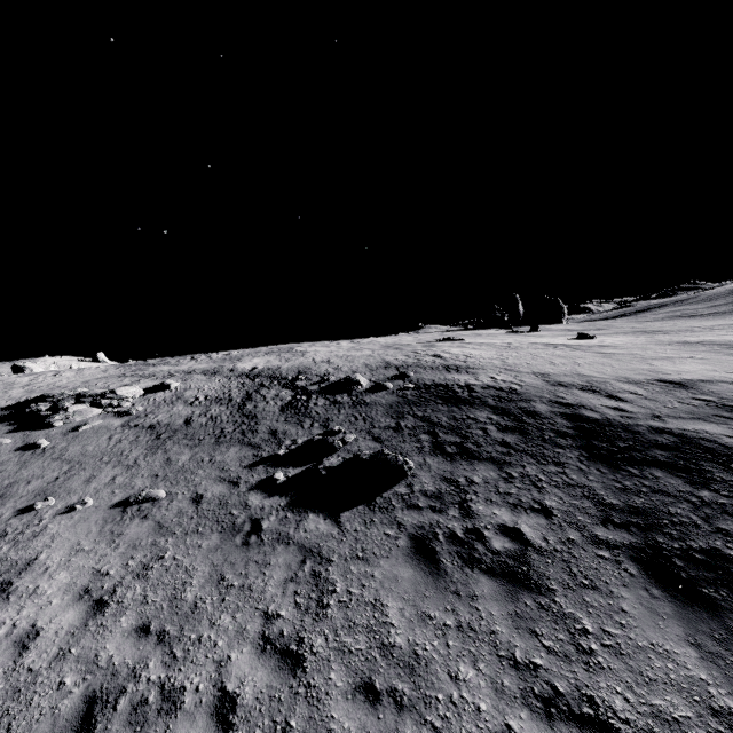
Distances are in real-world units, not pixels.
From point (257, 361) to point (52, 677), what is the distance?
23.3m

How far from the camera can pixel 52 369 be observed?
35781 mm

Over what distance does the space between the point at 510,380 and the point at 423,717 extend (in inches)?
566

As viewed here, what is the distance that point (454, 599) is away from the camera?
6359 millimetres

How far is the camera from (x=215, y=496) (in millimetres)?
10320

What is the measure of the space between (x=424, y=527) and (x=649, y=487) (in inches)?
212

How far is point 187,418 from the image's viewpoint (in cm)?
1608

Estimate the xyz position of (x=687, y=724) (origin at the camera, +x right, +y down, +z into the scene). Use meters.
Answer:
(3.77, 4.20, 4.30)

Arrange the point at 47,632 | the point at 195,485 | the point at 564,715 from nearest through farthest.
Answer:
1. the point at 564,715
2. the point at 47,632
3. the point at 195,485

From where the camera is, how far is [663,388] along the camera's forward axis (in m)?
14.5

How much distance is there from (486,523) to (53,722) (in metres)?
7.74

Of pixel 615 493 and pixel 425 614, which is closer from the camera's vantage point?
pixel 425 614

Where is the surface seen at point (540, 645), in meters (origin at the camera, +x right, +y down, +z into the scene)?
(2.56, 4.12, 5.41)

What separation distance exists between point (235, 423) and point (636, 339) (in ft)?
114

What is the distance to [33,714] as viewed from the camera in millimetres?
5227

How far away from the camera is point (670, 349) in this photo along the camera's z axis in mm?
22969

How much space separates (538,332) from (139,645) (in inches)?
2284

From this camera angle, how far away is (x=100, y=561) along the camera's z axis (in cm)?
815

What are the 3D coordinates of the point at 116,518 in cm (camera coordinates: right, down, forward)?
(-657, 399, 962)

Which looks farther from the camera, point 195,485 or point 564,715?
point 195,485

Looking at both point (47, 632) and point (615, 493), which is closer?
point (47, 632)

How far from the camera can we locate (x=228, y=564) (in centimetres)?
781

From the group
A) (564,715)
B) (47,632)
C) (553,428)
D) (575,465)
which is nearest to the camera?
(564,715)
